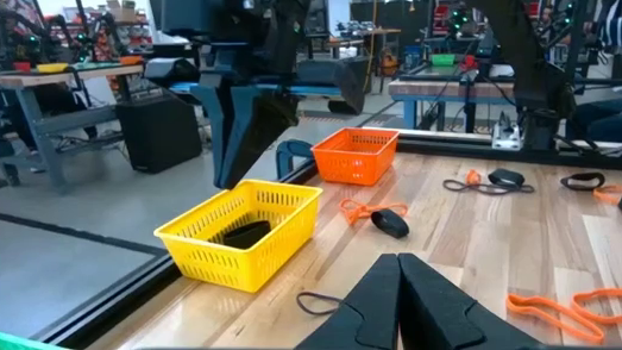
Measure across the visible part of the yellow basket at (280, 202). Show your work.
Physical span ≈ 16.0 cm
Edges: (182, 273), (318, 196)
Apparent span = √((318 − 182)² + (273 − 196)²) = 156 px
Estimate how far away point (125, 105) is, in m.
3.094
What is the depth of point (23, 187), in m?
3.046
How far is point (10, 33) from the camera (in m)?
2.767
